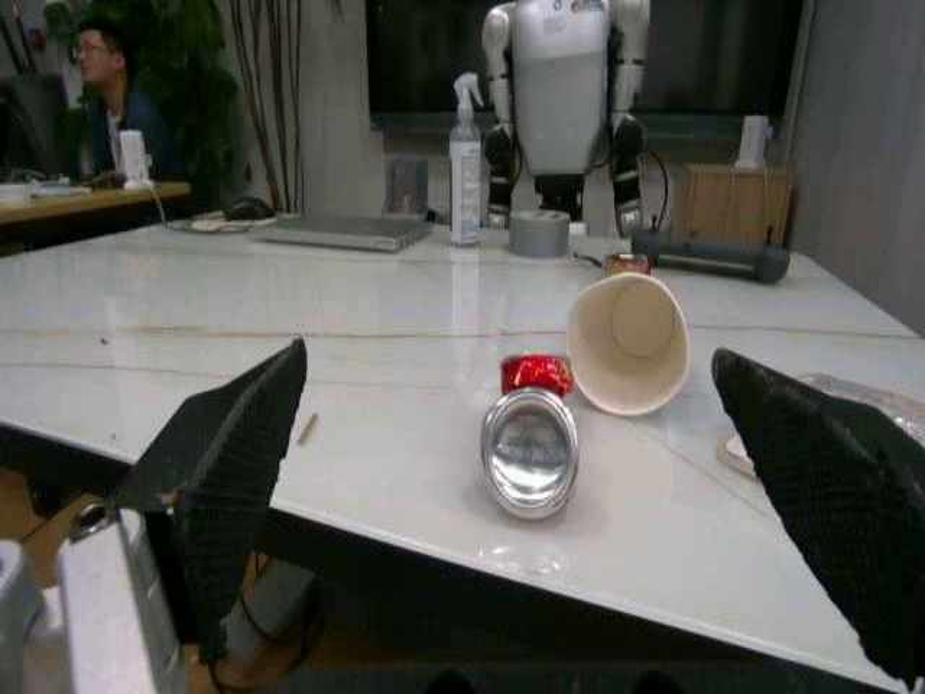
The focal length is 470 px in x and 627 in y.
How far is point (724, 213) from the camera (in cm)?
203.6
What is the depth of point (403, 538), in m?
0.270
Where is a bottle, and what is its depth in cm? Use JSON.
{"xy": [464, 138], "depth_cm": 80.7}
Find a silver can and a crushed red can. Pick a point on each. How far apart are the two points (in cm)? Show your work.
Silver can: at (528, 427), depth ≈ 27.3 cm
Crushed red can: at (547, 372), depth ≈ 33.5 cm
Difference across the image ≈ 3.1 cm
Depth difference = 33.5 - 27.3 = 6.2 cm
Distance = √(difference across the image² + depth difference²) = √(3.1² + 6.2²) = 6.9 cm
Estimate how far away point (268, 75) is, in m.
2.745
